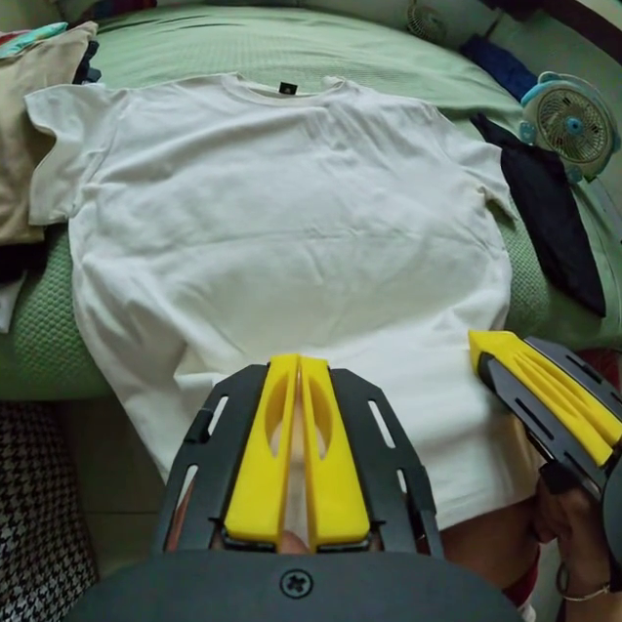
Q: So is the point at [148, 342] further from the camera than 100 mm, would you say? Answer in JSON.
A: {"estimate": true}
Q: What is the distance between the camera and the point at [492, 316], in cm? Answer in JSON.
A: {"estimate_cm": 25.9}
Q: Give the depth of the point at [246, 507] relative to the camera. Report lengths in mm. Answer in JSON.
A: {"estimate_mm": 56}
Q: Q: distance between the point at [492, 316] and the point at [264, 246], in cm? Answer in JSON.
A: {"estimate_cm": 23.9}
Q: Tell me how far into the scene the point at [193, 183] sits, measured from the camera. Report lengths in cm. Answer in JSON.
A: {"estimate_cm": 23.6}
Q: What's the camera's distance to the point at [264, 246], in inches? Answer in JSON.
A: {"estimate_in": 8.9}
